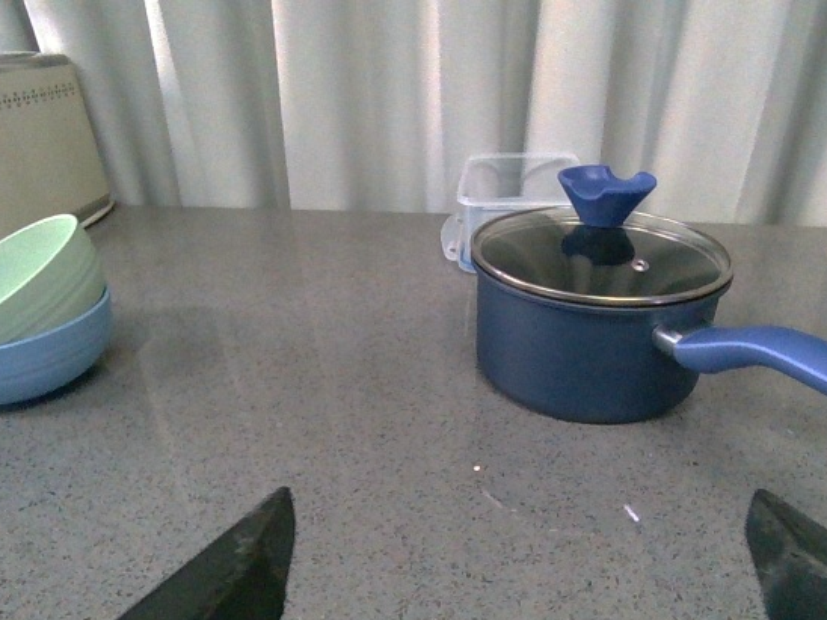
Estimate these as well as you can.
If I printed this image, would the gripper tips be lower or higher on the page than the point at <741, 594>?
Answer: Higher
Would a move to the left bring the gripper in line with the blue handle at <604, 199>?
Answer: Nope
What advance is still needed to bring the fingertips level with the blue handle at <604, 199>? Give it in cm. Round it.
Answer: 29 cm
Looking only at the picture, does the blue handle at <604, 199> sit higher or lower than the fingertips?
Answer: Higher
